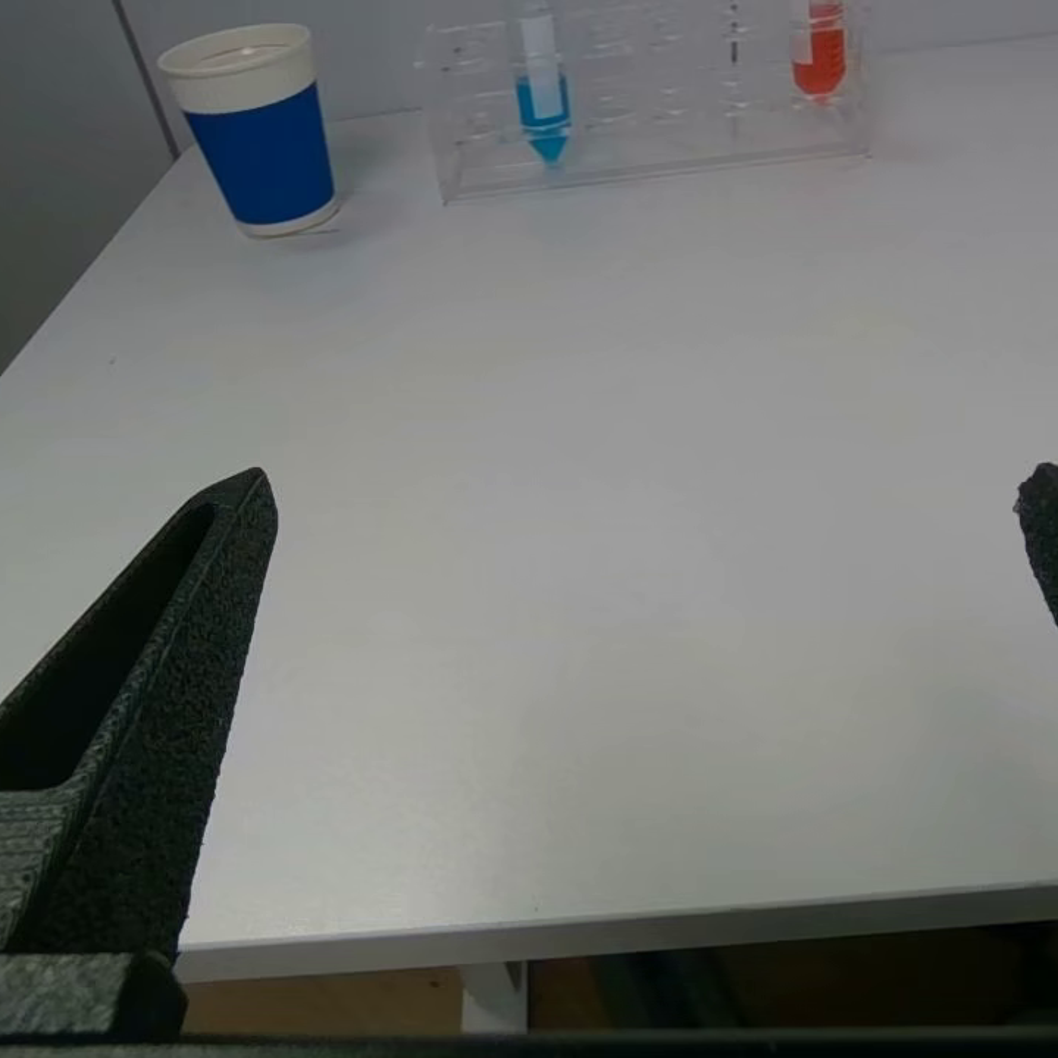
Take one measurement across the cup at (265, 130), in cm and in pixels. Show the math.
Actual size ≈ 6.6 cm
Edge pixels: (198, 141), (323, 121)
Apparent size = √((323 − 198)² + (141 − 121)²) = 127 px
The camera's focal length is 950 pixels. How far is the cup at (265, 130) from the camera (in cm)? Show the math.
Depth = focal length × actual size ÷ apparent size = 950 × 6.6 ÷ 127 = 49.4 cm
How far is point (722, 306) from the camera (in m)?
0.42
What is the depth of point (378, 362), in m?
0.41
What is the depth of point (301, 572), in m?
0.32
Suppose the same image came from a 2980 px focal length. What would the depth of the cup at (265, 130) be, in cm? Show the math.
Depth = focal length × actual size ÷ apparent size = 2980 × 6.6 ÷ 127 = 154.9 cm
